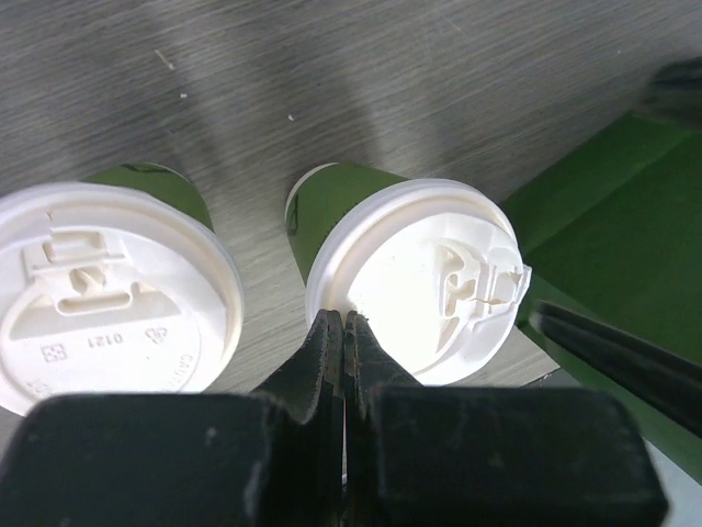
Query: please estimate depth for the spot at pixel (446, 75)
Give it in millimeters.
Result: 252 mm
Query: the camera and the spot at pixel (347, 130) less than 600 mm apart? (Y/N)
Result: Y
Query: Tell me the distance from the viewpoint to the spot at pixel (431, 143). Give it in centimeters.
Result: 26.7 cm
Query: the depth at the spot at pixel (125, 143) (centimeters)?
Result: 22.0 cm
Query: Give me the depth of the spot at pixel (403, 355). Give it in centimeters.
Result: 17.1 cm
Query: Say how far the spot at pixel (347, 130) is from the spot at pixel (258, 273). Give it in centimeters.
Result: 10.3 cm
